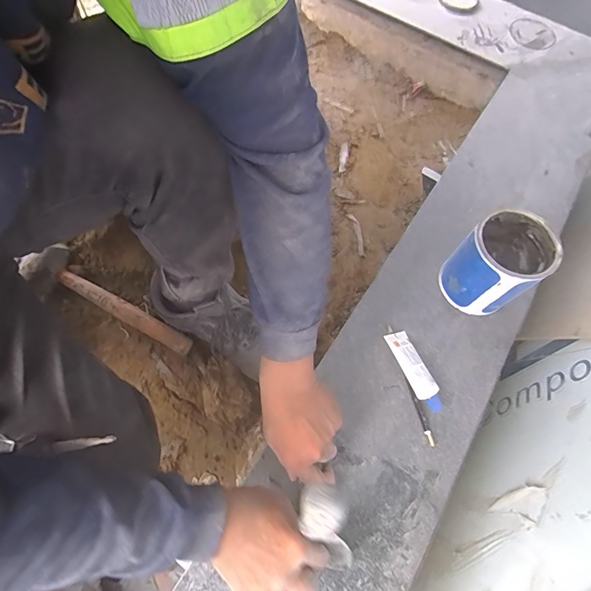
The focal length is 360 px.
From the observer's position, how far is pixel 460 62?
0.850 m

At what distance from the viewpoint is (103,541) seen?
26.3 centimetres

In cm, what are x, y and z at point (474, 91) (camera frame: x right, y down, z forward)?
(43.4, -49.4, 88.1)

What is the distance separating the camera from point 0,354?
0.345 m

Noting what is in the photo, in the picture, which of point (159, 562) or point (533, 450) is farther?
point (533, 450)

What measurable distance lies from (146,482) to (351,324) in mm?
321

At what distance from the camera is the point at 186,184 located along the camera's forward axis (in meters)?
0.274

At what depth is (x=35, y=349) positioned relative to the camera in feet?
1.193

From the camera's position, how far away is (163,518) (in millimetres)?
292

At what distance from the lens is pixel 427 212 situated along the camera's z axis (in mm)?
604

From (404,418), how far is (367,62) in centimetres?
91.7

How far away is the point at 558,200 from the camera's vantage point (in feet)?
2.110

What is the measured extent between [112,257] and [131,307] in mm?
97

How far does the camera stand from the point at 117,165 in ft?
0.799

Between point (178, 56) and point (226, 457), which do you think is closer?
point (178, 56)

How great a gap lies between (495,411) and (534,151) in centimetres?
51.9

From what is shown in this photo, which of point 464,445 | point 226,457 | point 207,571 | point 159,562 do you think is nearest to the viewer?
point 159,562

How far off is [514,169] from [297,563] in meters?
0.690

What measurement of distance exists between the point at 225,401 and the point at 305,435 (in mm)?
263

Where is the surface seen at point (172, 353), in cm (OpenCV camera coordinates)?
(-22.4, 10.5, 66.0)

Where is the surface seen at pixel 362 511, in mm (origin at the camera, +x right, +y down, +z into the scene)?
(79, 254, 427)

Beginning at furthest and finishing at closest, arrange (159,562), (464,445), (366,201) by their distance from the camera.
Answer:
(366,201)
(464,445)
(159,562)
